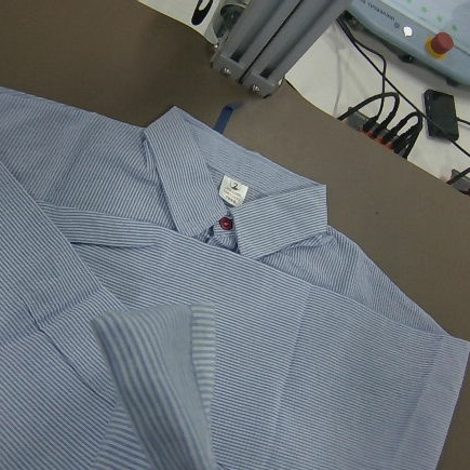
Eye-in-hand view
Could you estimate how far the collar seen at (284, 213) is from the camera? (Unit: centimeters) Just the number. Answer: 46.9
